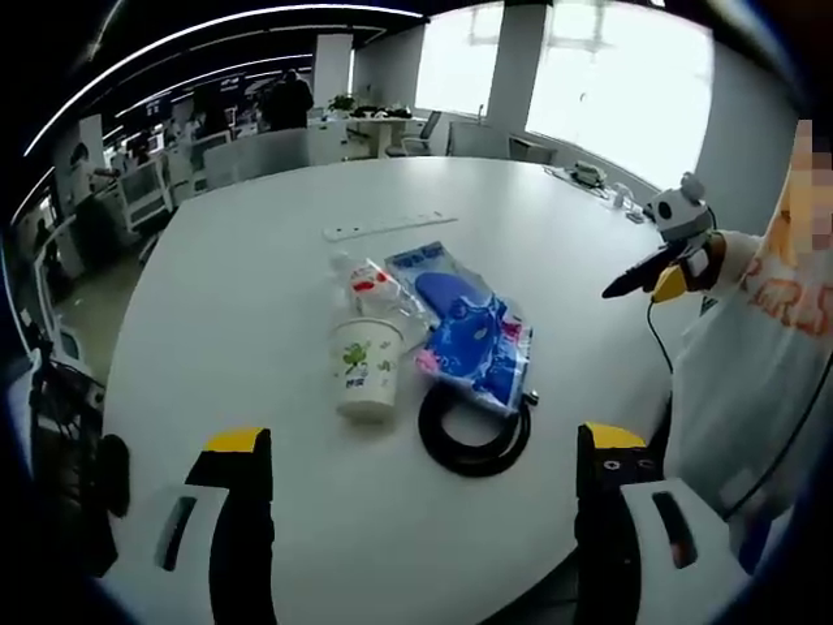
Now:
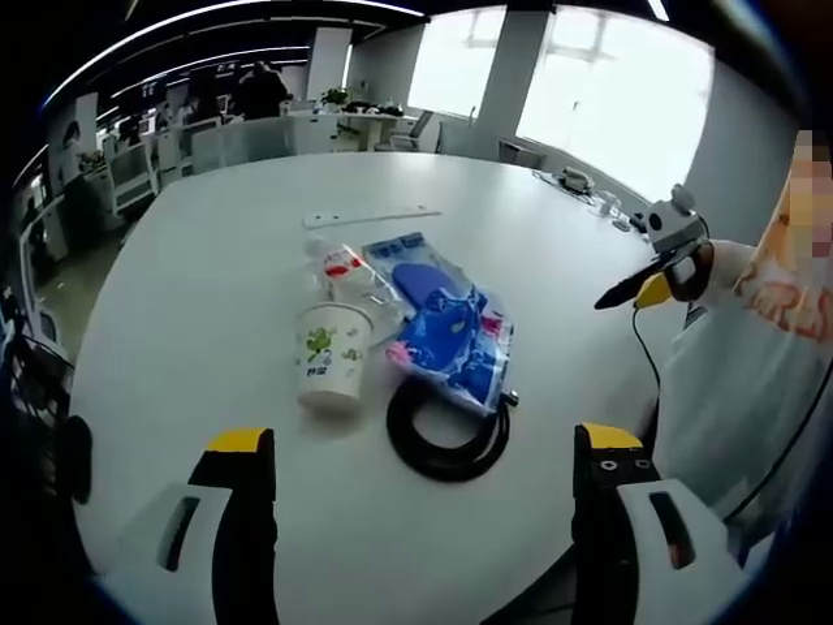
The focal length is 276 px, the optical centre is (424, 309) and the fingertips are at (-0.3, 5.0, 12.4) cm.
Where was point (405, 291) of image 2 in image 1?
[428, 300]
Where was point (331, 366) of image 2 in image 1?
[368, 377]
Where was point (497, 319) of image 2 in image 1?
[517, 324]
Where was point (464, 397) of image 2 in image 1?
[488, 399]
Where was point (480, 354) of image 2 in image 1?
[502, 358]
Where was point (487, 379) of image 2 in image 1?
[509, 381]
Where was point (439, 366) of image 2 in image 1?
[464, 372]
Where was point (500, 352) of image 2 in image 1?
[520, 355]
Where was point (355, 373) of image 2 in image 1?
[390, 382]
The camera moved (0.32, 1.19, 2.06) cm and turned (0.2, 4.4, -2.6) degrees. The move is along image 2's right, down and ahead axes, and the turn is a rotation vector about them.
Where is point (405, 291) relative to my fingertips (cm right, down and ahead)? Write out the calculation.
Same point in image 1: (428, 300)
Lens distortion: small
With the camera's turn undone = (428, 300) rotated by (-0.2, -4.4, 2.6) degrees = (407, 301)
Parallax in y = 301 - 291 = 10 px
Pixels from centre = 301 - 309 = -8 px
Depth = (focal length × move down - pixels from centre × move ahead) / parallax = (276 × 1.19 - (-8) × 2.06) / 10 = (328.44 - (-16.48)) / 10 = 344.92 / 10 = 34.5 cm
Right of the camera = (x - centre x) × depth / focal length = (405 - 424) × 34.5 / 276 = -2.4 cm
Down from the camera = (y - centre y) × depth / focal length = (291 - 309) × 34.5 / 276 = -2.2 cm
Offset = (right, down, depth) - fingertips = (-2.4, -2.2, 34.5) - (-0.3, 5.0, 12.4) = (-2.1, -7.2, 22.1) cm
Between the fingers? no
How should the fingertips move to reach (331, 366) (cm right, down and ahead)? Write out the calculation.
Same point in image 1: (368, 377)
Lens distortion: too large to triangulate
Depth ≈ 19.7 cm
Right of the camera ≈ -7.1 cm
Down from the camera ≈ 4.4 cm
Offset = (right, down, depth) - fingertips = (-7.1, 4.4, 19.7) - (-0.3, 5.0, 12.4) = (-6.8, -0.6, 7.3) cm
Between the fingers? no
